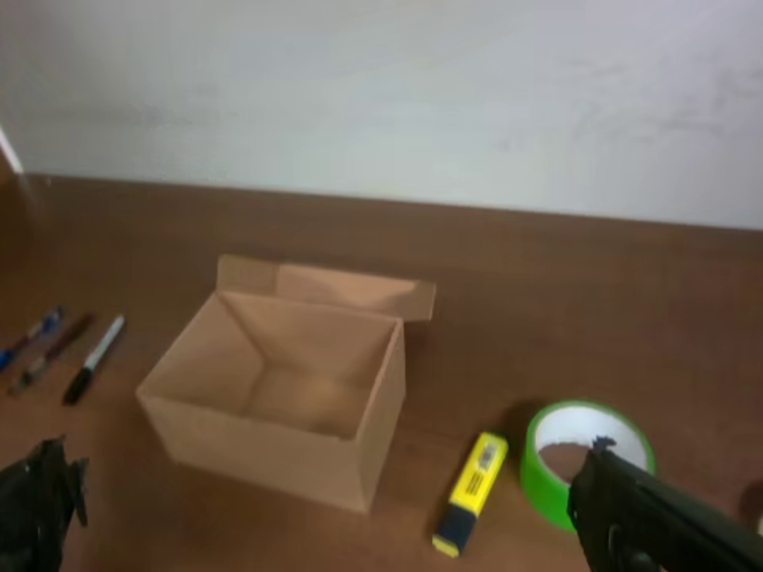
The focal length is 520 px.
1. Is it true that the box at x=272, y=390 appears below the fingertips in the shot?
no
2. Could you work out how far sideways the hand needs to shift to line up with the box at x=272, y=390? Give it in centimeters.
left: 5.8 cm
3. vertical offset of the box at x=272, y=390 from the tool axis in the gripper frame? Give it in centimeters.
down: 25.0 cm
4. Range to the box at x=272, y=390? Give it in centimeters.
around 53.4 cm
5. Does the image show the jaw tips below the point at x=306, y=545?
no
